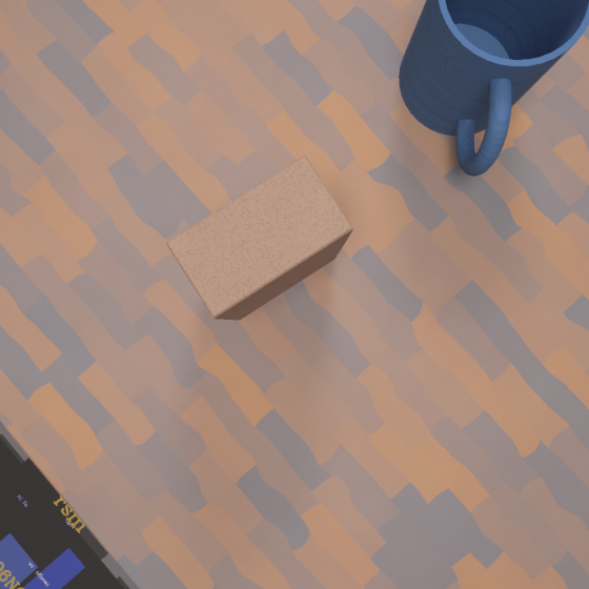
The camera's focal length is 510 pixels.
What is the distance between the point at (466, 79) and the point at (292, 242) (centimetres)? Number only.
12
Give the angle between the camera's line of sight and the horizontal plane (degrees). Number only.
87
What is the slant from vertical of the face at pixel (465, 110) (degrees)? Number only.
0
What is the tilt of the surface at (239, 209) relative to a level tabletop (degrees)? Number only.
0
